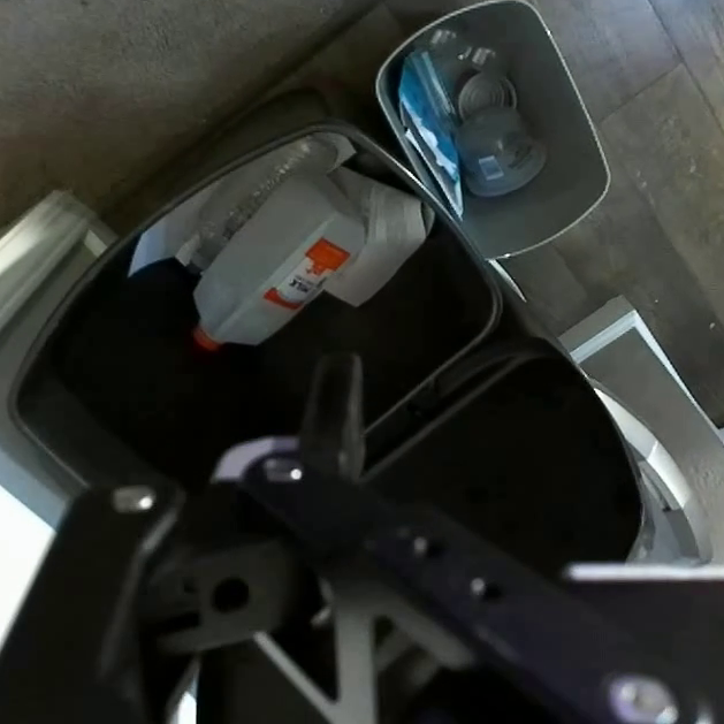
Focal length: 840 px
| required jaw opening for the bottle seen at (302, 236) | 119 millimeters |
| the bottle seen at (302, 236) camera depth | 985 millimeters |
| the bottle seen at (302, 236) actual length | 259 millimeters |
